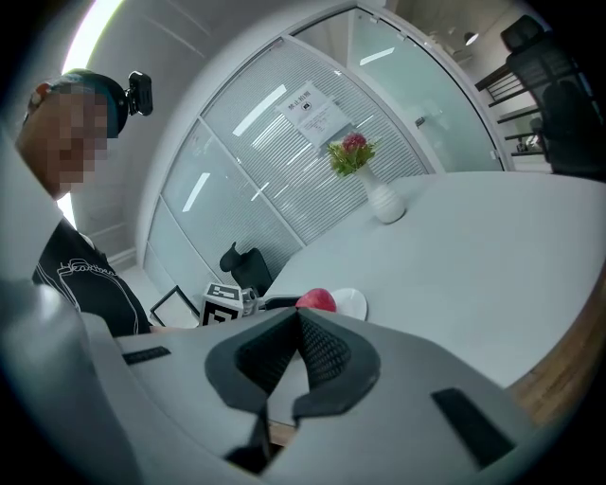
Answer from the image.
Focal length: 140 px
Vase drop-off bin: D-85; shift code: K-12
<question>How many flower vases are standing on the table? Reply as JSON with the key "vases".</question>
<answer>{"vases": 1}</answer>
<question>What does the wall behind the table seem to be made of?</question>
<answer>It seems to be made of glass panels set in pale frames.</answer>
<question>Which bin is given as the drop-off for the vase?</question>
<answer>The drop-off bin for the vase is D-85.</answer>
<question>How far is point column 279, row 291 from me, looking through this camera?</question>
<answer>About 66.0 cm</answer>
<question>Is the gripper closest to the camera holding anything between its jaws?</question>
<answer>No, there is nothing between its jaws.</answer>
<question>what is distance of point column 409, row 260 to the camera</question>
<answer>About 24.6 cm</answer>
